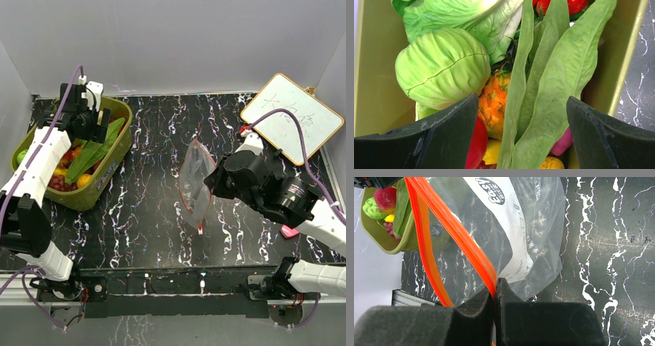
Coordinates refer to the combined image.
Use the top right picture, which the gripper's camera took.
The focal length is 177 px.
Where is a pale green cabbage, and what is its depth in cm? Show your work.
Pixel: (441, 67)
Endpoints: (399, 86), (485, 50)
Size in pixels = sqrt((485 - 399)**2 + (86 - 50)**2) = 93 px
True size ~ 9.1 cm
Distance = focal length * true size / size in pixels = 177 * 9.1 / 93 = 17.3 cm
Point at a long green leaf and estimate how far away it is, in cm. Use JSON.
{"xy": [550, 79], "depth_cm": 15.6}
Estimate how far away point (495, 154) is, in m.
0.242
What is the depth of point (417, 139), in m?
0.067
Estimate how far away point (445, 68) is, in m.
0.161
